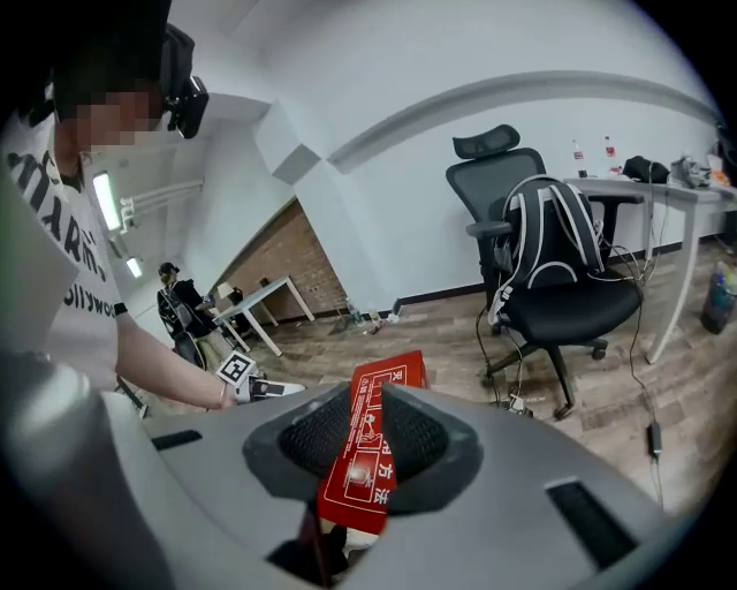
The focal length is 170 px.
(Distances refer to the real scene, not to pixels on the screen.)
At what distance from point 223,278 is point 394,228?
12.461 feet

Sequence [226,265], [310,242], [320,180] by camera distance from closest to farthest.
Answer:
[320,180], [310,242], [226,265]

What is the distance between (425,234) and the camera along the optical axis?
1.319m

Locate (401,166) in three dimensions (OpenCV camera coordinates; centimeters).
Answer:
(26.5, -99.9, 111.3)

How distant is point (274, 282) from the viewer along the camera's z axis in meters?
2.287

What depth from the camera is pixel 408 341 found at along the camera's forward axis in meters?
1.266

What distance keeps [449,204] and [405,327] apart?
40.54 inches

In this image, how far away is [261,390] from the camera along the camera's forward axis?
0.288 meters

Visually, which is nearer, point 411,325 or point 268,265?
point 411,325

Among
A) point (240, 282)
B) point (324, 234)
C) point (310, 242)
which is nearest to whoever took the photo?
point (324, 234)

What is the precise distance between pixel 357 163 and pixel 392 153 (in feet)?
0.961

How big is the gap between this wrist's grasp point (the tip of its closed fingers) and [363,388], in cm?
32.7

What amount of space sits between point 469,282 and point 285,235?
6.735ft

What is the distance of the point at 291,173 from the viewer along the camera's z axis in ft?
3.973

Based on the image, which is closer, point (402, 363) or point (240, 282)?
point (402, 363)

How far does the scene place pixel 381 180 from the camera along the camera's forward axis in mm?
1221

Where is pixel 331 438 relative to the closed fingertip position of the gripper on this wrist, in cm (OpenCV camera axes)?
(-1.2, 2.4, -2.6)

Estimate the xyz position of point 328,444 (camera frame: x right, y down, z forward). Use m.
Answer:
(-0.020, 0.080, 0.078)

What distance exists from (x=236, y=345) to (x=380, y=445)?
3570 mm

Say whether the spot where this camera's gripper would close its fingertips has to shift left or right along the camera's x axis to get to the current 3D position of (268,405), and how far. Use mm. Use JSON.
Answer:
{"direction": "left", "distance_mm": 40}

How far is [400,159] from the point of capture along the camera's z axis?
1.086 meters

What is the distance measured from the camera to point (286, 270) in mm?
2233

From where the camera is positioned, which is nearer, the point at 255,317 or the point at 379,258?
the point at 379,258

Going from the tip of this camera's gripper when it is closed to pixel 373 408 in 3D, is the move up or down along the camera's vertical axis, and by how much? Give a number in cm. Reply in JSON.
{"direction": "down", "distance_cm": 17.4}

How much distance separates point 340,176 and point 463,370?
65.30 inches

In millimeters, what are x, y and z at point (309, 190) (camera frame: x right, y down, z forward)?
(-487, -929, 1312)

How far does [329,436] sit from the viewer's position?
0.080 m
